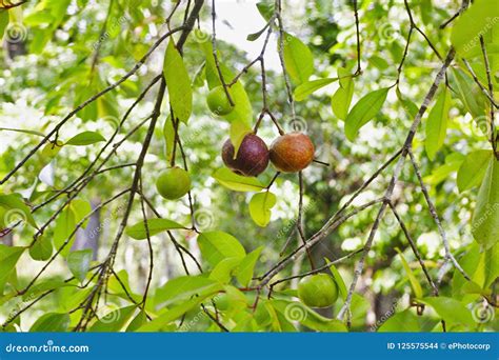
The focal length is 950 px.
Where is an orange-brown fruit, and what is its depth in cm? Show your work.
Position in the image: (292, 152)
Edge pixels: (271, 160), (313, 144)
Apparent size = sqrt((313 - 271)^2 + (160 - 144)^2) = 45 px
Physical size ≈ 3.6 cm
Depth = focal length * physical size / apparent size = 950 * 3.6 / 45 = 76.0 cm
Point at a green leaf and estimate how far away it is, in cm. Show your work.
Position in the image: (178, 83)
Edge pixels: (170, 41), (185, 122)
Apparent size = sqrt((185 - 170)^2 + (122 - 41)^2) = 82 px
Physical size ≈ 6.4 cm
Depth = focal length * physical size / apparent size = 950 * 6.4 / 82 = 74.1 cm
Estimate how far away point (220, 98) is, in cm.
78.4
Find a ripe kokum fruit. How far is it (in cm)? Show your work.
Position in the image: (246, 156)
Edge pixels: (222, 157), (267, 155)
Apparent size = sqrt((267 - 222)^2 + (157 - 155)^2) = 45 px
Physical size ≈ 3.7 cm
Depth = focal length * physical size / apparent size = 950 * 3.7 / 45 = 78.1 cm
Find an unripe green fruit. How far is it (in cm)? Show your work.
Position in the image: (318, 291)
Edge pixels: (298, 290), (337, 292)
Apparent size = sqrt((337 - 298)^2 + (292 - 290)^2) = 39 px
Physical size ≈ 2.7 cm
Depth = focal length * physical size / apparent size = 950 * 2.7 / 39 = 65.8 cm
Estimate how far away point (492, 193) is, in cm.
69.4
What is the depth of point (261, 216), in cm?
82.2
